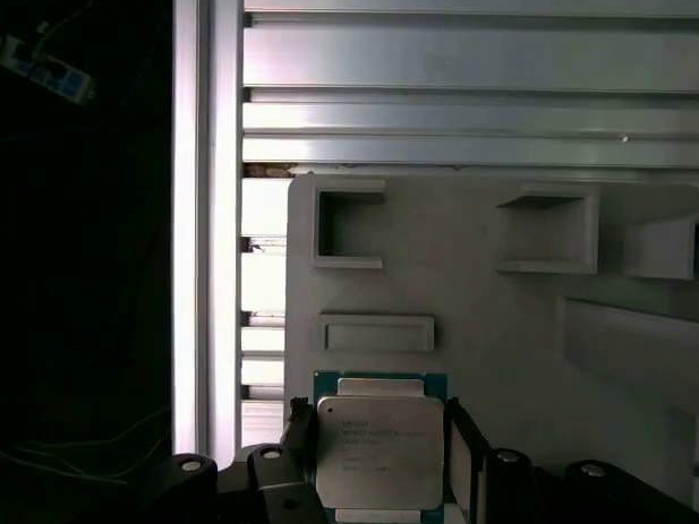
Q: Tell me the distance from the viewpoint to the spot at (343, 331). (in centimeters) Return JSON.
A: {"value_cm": 22.2}
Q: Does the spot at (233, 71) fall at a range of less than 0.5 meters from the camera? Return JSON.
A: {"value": true}
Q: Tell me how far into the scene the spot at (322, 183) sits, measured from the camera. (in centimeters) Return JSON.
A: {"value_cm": 19.5}
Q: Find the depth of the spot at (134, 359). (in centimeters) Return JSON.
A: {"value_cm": 107.5}
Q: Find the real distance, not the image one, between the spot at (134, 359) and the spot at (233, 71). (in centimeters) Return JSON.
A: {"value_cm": 101.0}
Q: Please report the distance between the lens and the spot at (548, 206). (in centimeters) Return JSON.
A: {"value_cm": 22.2}
